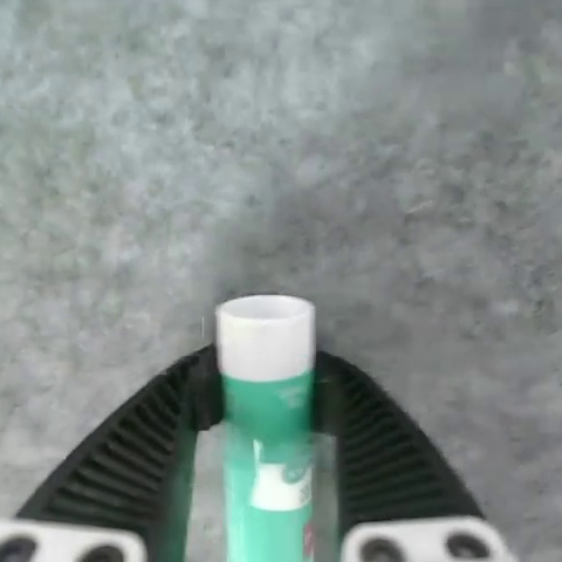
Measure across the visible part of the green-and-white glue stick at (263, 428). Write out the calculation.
Physical size ≈ 1.8 cm
Edges: (226, 428), (310, 428)
Apparent size = 310 − 226 = 84 px
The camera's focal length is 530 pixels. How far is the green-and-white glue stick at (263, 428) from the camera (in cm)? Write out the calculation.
Depth = focal length × physical size ÷ apparent size = 530 × 1.8 ÷ 84 = 11.4 cm
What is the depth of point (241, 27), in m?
0.110
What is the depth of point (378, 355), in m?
0.124
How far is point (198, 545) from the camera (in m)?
0.135
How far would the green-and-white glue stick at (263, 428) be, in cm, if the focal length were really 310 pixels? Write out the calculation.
Depth = focal length × physical size ÷ apparent size = 310 × 1.8 ÷ 84 = 6.6 cm
